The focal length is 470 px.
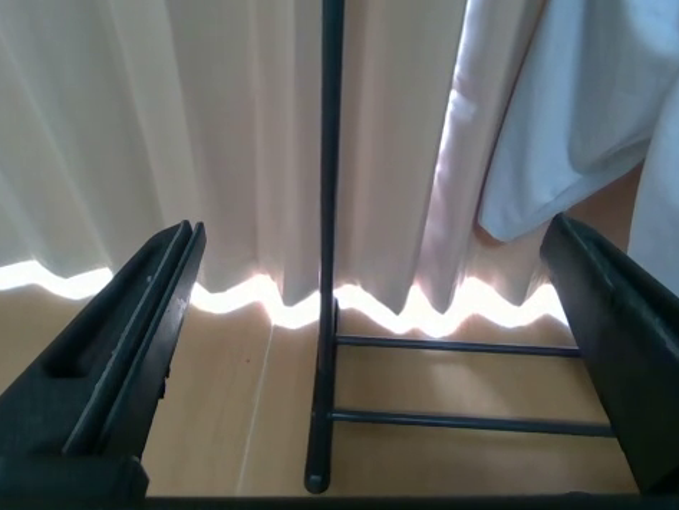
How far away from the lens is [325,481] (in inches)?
28.89

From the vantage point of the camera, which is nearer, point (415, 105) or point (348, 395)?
point (415, 105)

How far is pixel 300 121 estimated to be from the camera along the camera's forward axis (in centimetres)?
71.3

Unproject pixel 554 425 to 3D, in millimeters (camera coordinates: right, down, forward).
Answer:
(370, 294, 803)

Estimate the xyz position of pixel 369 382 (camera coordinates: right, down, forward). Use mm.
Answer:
(56, 241, 882)

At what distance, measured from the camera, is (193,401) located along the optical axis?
85.3 centimetres

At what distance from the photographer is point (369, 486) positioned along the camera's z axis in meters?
0.737

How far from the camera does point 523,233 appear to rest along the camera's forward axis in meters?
0.833

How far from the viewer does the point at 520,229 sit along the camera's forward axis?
823 mm

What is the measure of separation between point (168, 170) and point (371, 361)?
518 millimetres

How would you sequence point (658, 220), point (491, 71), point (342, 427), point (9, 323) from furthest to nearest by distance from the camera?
point (9, 323)
point (342, 427)
point (491, 71)
point (658, 220)

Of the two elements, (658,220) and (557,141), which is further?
(557,141)

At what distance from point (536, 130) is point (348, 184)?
0.318 m

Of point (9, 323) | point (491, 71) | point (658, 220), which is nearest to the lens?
point (658, 220)

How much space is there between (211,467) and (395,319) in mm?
449

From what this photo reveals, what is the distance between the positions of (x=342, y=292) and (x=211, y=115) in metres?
0.462

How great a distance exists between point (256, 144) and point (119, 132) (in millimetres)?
234

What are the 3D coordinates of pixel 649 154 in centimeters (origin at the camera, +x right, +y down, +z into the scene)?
(33.6, -10.9, 50.7)

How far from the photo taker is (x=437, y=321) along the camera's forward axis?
97.8 cm

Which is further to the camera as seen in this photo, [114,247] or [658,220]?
[114,247]

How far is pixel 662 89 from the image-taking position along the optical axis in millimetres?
500

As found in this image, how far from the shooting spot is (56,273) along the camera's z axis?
1022 mm

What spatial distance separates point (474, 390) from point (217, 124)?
65.1cm
